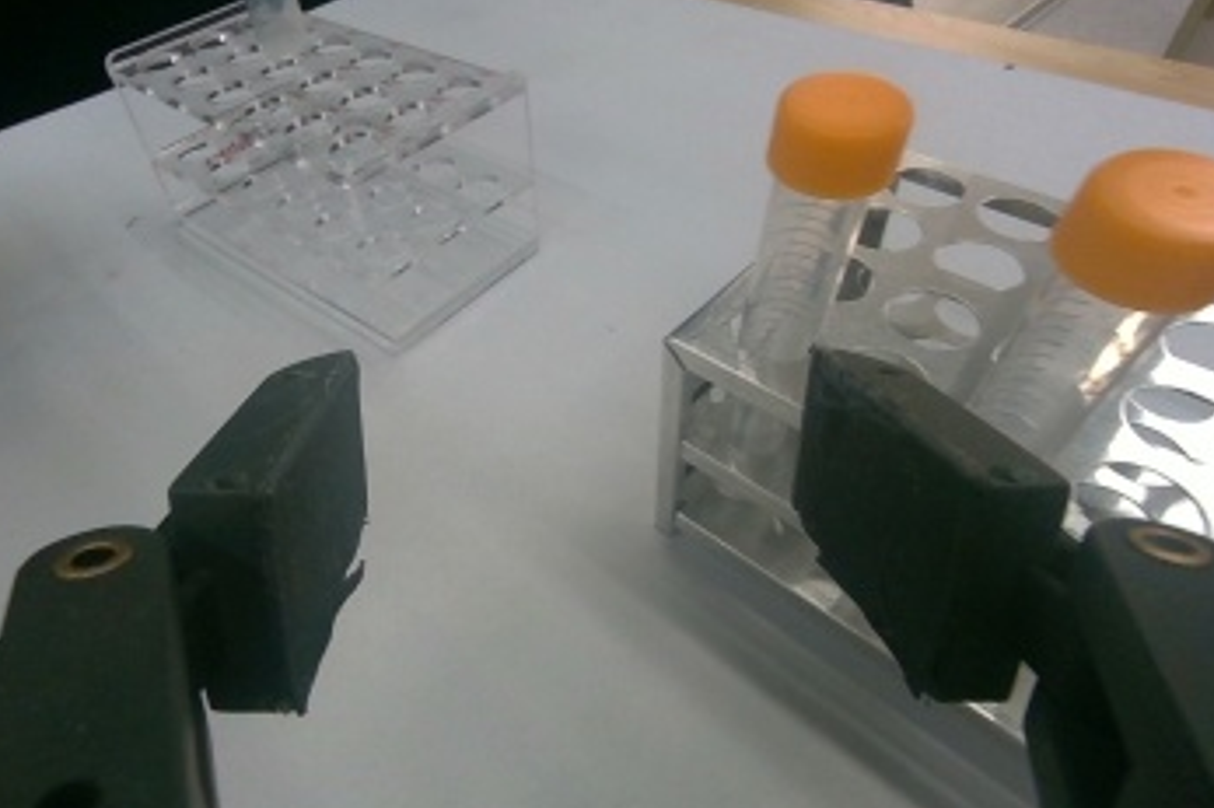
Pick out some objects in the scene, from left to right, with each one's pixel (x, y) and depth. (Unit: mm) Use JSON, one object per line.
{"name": "clear plastic tube rack", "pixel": [365, 103], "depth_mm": 268}
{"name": "orange-capped plastic tube", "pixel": [834, 134], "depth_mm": 115}

